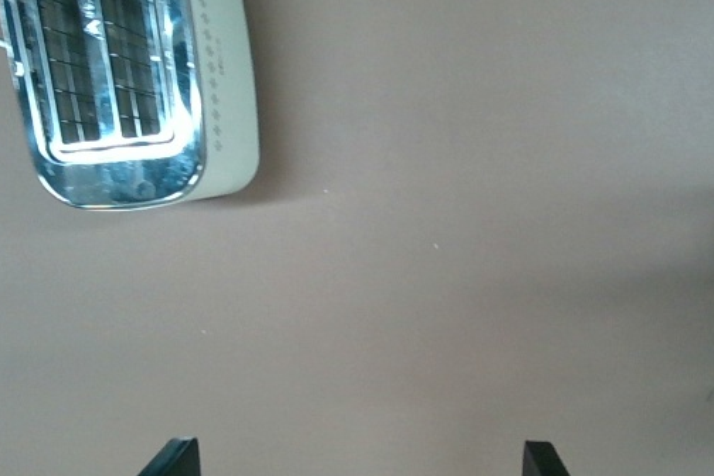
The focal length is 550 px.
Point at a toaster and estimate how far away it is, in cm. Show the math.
Location: (125, 20)
Edges: (11, 71), (248, 44)
Apparent span = sqrt((248 - 11)^2 + (71 - 44)^2) = 239 px
Physical span: about 20.6 cm
Depth = focal length * physical span / apparent span = 550 * 20.6 / 239 = 47.4 cm
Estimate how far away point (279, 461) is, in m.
0.69
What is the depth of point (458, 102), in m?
0.60
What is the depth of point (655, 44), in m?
0.58
